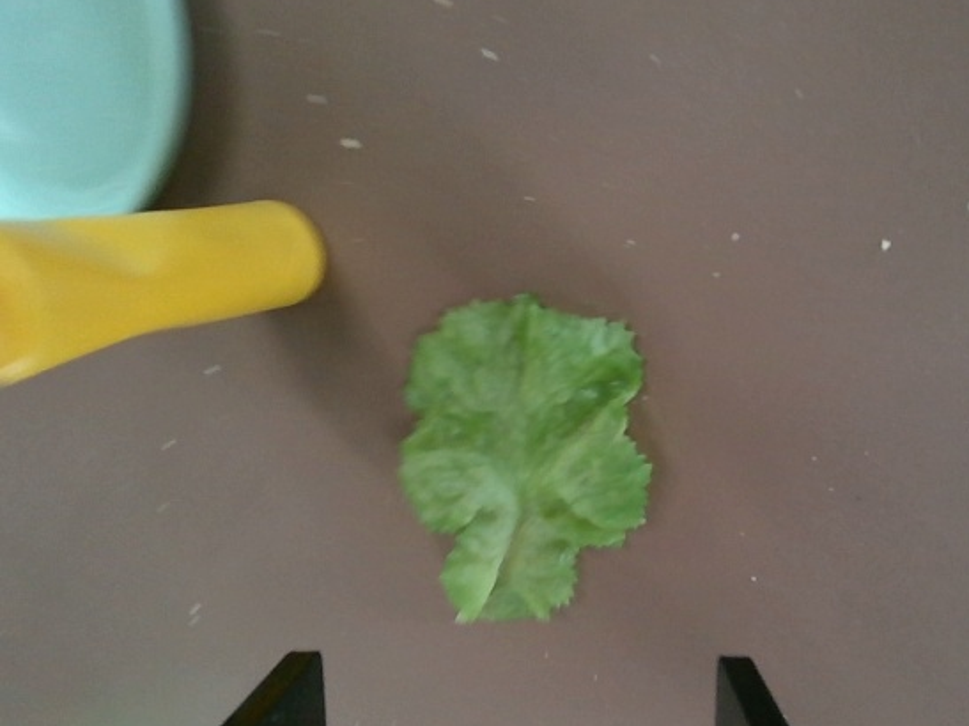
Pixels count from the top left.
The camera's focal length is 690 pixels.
Tell me how far into the scene the yellow bottle sits, measured from the camera.
=> 22.8 cm
To reach the lettuce leaf, how far do I go left or right, up or down, forward or back?
=> left: 0.8 cm, up: 2.9 cm, forward: 14.3 cm
Need to know: does aligning with the yellow bottle require a leftward move of the jaws? Write 1 for yes and 0 for no.
=> 1
